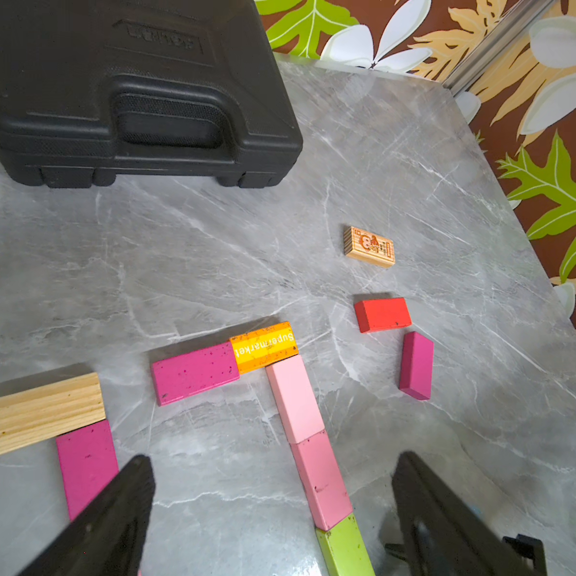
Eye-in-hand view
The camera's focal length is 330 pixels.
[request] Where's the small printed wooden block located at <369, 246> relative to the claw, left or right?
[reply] From what I can see, right.
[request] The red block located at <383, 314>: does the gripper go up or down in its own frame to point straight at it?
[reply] For pointing at the red block located at <383, 314>, the required vertical shift in the gripper frame is down.
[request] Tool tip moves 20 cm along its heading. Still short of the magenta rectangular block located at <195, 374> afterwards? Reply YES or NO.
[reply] NO.
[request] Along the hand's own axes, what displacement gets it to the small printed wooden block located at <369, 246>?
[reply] It's 11 cm to the right, 4 cm down and 28 cm forward.
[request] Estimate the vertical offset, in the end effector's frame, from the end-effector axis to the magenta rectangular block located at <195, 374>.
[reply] In the end effector's frame, the vertical correction needed to align with the magenta rectangular block located at <195, 374> is 7 cm down.
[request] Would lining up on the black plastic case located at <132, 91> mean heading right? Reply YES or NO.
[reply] NO.
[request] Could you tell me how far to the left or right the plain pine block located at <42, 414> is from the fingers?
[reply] My estimate is 14 cm to the left.
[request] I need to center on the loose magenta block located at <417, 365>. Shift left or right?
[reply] From what I can see, right.
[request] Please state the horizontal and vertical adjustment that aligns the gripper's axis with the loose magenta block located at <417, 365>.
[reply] In the gripper's frame, pointing the fingers straight at the loose magenta block located at <417, 365> calls for a shift of 15 cm to the right and 13 cm down.
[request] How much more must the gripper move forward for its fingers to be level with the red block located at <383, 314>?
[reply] 23 cm more.
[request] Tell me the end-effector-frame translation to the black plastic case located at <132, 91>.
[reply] In the end effector's own frame, reaching the black plastic case located at <132, 91> takes a move of 10 cm to the left, 10 cm up and 21 cm forward.
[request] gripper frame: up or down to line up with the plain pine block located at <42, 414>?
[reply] To aim directly at the plain pine block located at <42, 414>, the end effector must shift, in its own frame, down.
